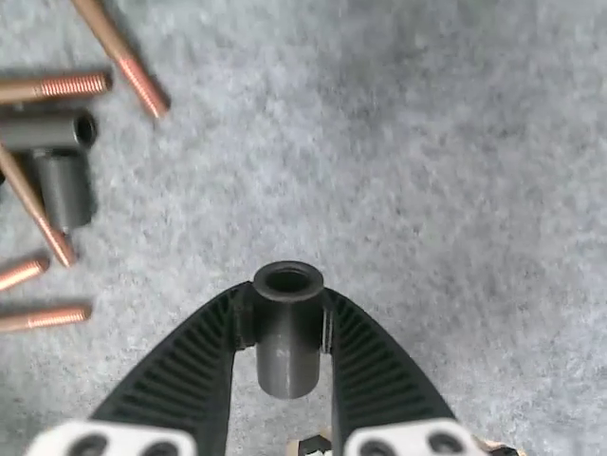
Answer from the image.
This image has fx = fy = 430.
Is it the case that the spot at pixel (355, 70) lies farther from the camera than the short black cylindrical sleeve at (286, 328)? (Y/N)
Y.
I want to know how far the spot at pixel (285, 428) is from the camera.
~9.7 in.
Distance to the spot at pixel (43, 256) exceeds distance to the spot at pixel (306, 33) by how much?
~1.6 in.
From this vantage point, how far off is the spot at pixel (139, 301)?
~8.9 in.
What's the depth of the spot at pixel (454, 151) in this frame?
~7.6 in.
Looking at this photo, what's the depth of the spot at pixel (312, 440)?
~9.8 in.
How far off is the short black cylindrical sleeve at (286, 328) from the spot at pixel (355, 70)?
~4.7 in.
